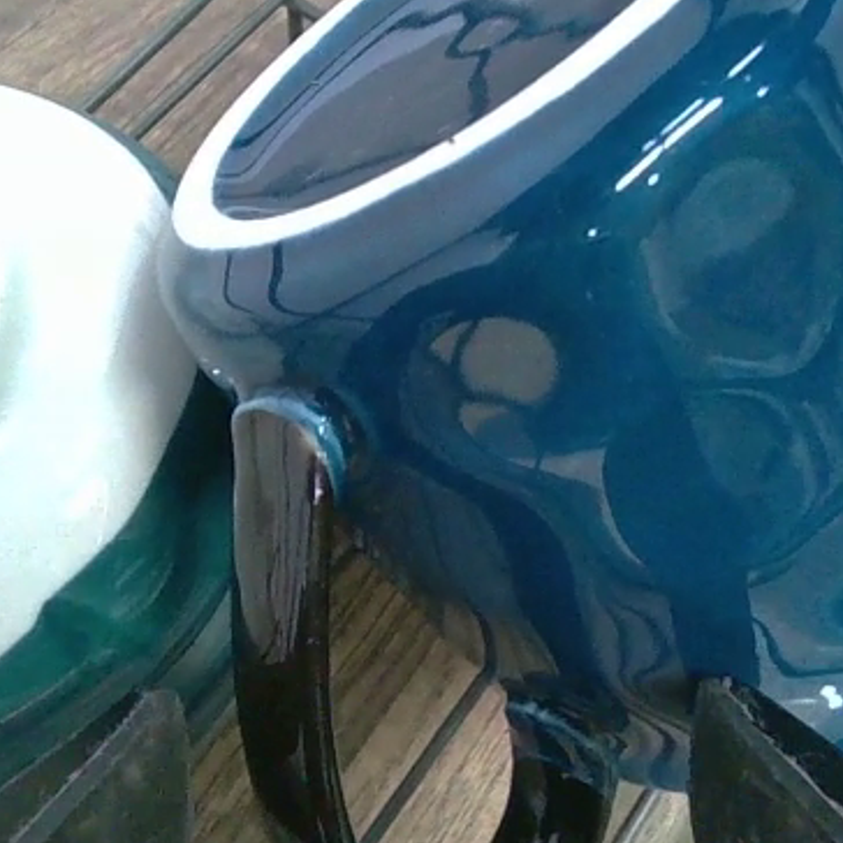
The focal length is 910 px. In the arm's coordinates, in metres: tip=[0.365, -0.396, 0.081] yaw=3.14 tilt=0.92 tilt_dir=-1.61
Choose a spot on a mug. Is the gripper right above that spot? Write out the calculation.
Mug: pixel (594, 267)
Going straight down, the gripper lands at: (423, 798)
Gap right in the picture ≈ 0.009 m
Gap up in the picture ≈ 0.028 m
Picture right, in the arm's axes = (cos(yaw), sin(yaw)) = (cos(3.14), sin(3.14)) = (-1.000, 0.002)
Picture up, in the arm's axes = (-sin(yaw), cos(yaw)) = (-0.002, -1.000)
Move = gap right × picture right + gap up × picture up = 0.009 × (-1.000, 0.002) + 0.028 × (-0.002, -1.000) = (-0.009, -0.028) m
Goal = tip + move = (0.365, -0.396) + (-0.009, -0.028) = (0.356, -0.424) m
Distance to move = √((-0.009)² + (-0.028)²) = 0.029 m
Lined up (within 0.02 m)? 0.029 ≥ 0.02, so no
